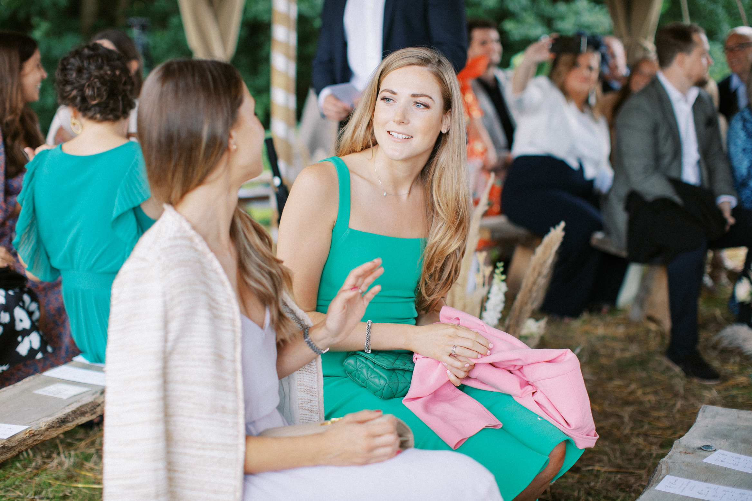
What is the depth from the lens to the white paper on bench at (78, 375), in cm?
232.0
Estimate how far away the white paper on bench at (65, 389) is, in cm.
217.2
